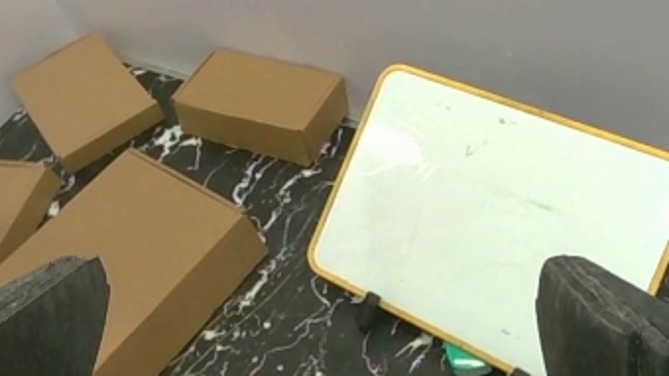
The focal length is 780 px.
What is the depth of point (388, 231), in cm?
70.3
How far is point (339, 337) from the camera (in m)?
0.713
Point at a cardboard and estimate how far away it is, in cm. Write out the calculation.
Pixel: (79, 95)
Endpoints: (40, 127), (130, 73)
Size in pixels = sqrt((130 - 40)^2 + (127 - 73)^2) = 105 px
Physical size: about 12.6 cm
Depth = focal length * physical size / size in pixels = 780 * 12.6 / 105 = 93.6 cm
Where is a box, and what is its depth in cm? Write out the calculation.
Pixel: (246, 101)
Endpoints: (185, 84), (337, 124)
Size in pixels = sqrt((337 - 185)^2 + (124 - 84)^2) = 157 px
Physical size: about 18.9 cm
Depth = focal length * physical size / size in pixels = 780 * 18.9 / 157 = 93.9 cm
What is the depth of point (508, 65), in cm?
74.9
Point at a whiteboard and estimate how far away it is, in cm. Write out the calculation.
Pixel: (465, 188)
Endpoints: (344, 161), (653, 290)
Size in pixels = sqrt((653 - 344)^2 + (290 - 161)^2) = 335 px
Physical size: about 29.5 cm
Depth = focal length * physical size / size in pixels = 780 * 29.5 / 335 = 68.7 cm
